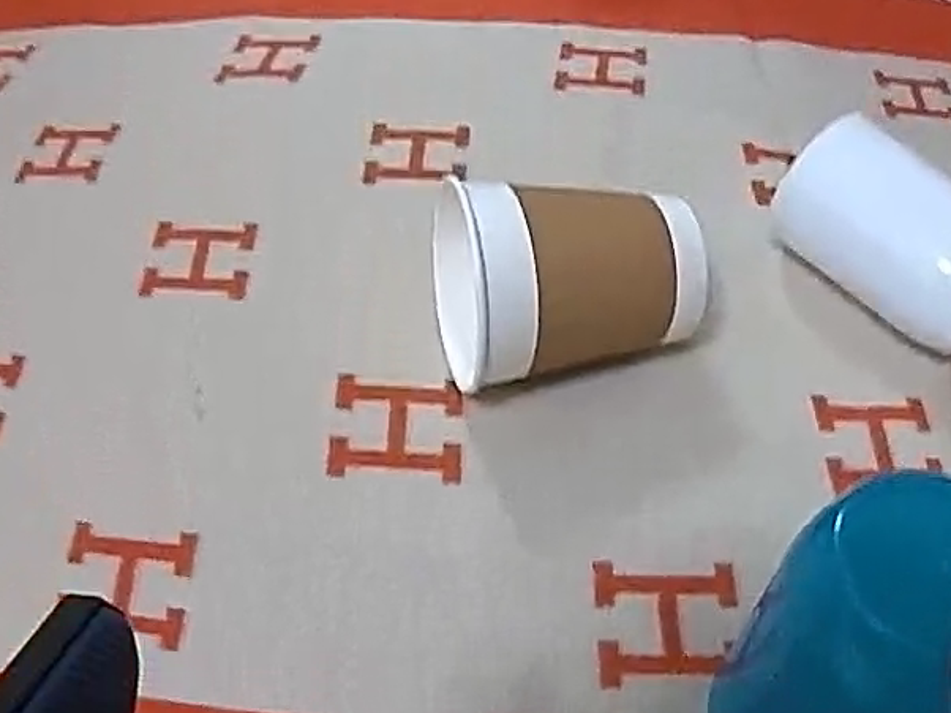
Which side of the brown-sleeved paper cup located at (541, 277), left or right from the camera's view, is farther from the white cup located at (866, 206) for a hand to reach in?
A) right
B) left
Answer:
B
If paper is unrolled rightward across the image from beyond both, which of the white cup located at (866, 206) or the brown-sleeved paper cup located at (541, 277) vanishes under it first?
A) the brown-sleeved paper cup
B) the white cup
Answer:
A
